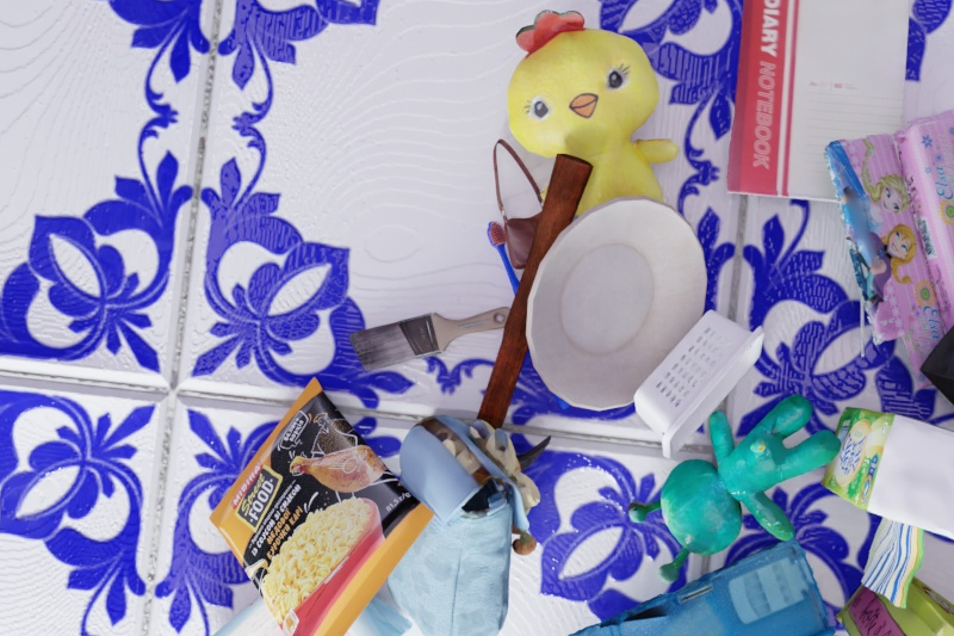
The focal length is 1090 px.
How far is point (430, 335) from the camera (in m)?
0.985
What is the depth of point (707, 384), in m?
0.921
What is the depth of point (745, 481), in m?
0.909
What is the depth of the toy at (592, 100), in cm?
95.9
